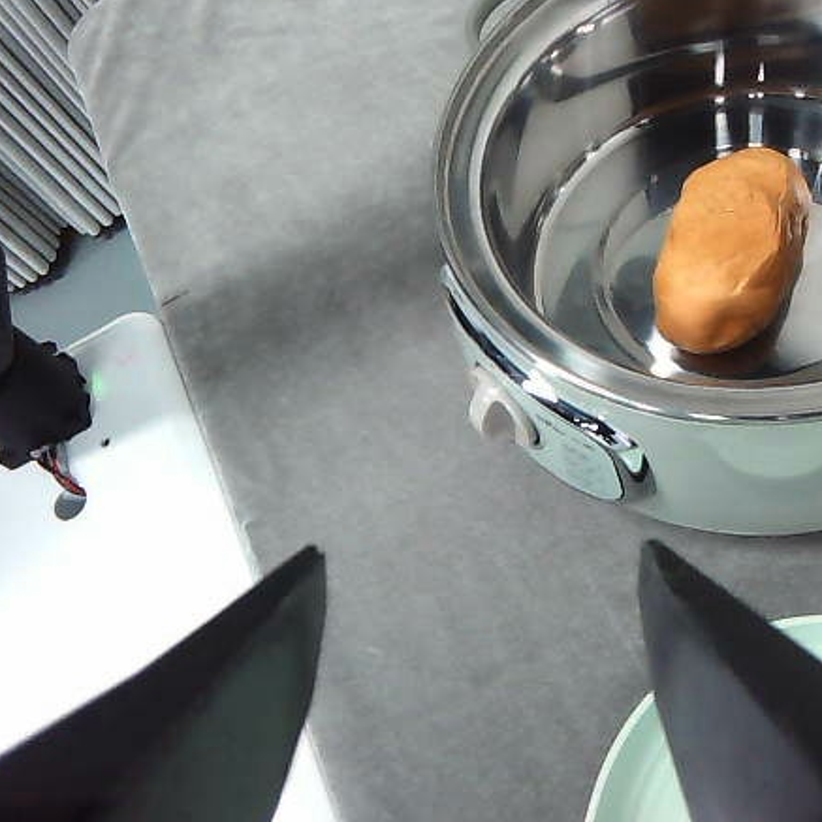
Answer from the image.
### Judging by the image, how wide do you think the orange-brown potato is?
5.5 cm wide.

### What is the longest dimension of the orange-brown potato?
I'd put the orange-brown potato at 8.8 cm.

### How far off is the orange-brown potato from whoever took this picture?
The camera is 32.9 cm from the orange-brown potato.

